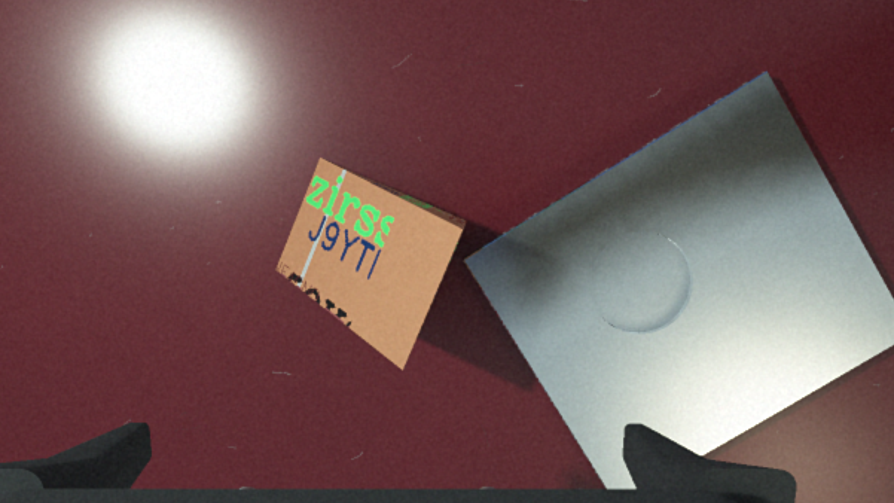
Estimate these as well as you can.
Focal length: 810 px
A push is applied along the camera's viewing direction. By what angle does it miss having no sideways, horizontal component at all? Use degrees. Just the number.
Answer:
5
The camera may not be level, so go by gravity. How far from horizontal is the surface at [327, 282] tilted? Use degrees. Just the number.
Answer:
49
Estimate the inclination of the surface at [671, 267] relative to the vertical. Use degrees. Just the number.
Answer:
90
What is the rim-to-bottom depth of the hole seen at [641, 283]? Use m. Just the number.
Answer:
0.004
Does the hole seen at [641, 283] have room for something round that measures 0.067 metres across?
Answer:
no
